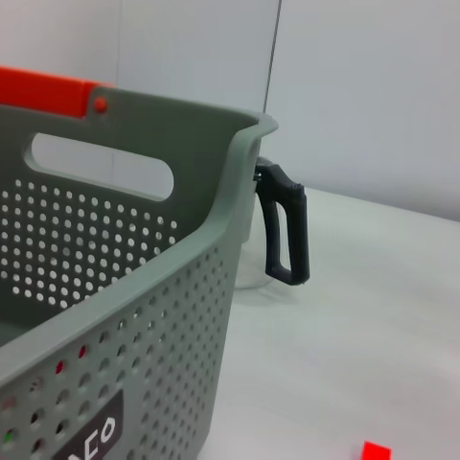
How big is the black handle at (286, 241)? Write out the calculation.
True size ≈ 10.6 cm
Edges: (277, 165), (291, 284)
Size in the image = √((291 − 277)² + (284 − 165)²) = 120 px
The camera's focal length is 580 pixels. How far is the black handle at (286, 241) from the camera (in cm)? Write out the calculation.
Distance = focal length × true size ÷ size in the image = 580 × 10.6 ÷ 120 = 51.2 cm
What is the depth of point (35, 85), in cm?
38.0
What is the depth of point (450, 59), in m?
0.79
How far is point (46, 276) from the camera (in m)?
0.41
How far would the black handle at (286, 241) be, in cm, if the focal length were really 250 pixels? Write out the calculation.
Distance = focal length × true size ÷ size in the image = 250 × 10.6 ÷ 120 = 22.1 cm
